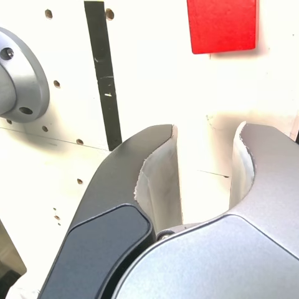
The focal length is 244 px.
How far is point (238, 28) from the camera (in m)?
0.143
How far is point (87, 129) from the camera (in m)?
0.278
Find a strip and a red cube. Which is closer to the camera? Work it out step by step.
Strip: at (105, 81), depth ≈ 23.8 cm
Red cube: at (221, 25), depth ≈ 14.4 cm
Depths: 14.4 < 23.8
Closer: red cube
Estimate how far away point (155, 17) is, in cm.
19.3
